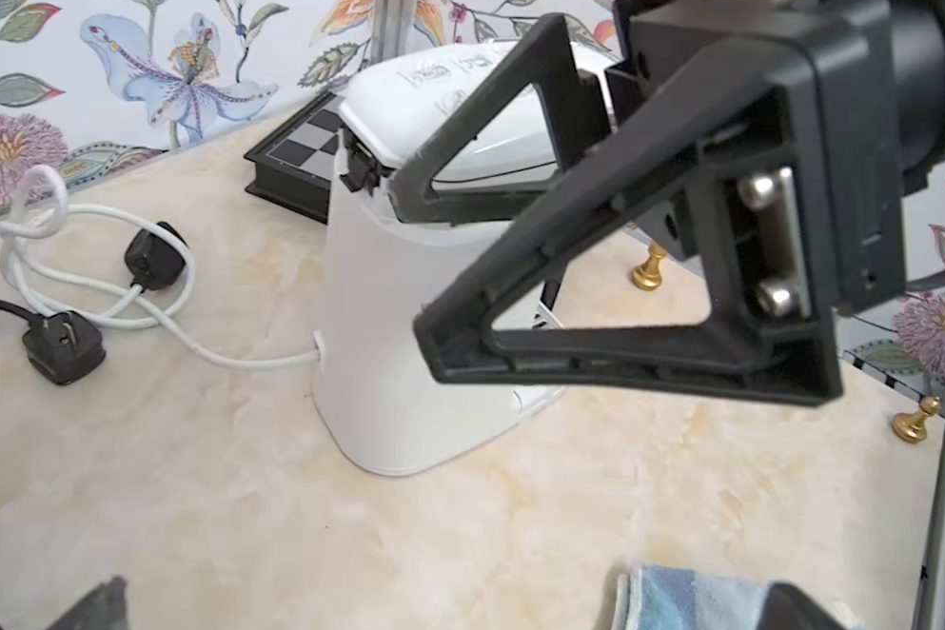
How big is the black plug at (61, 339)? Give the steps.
Actual size ~ 4.6 cm
Edge pixels: (52, 315), (77, 378)
Size in pixels = sqrt((77 - 52)**2 + (378 - 315)**2) = 68 px
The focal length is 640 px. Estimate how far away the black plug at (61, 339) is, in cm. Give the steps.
Distance from the camera = focal length * actual size / size in pixels = 640 * 4.6 / 68 = 43.3 cm
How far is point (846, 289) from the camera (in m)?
0.116
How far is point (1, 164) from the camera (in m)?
0.556
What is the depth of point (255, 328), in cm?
50.6
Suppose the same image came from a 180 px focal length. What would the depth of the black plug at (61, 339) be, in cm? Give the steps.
Distance from the camera = focal length * actual size / size in pixels = 180 * 4.6 / 68 = 12.2 cm
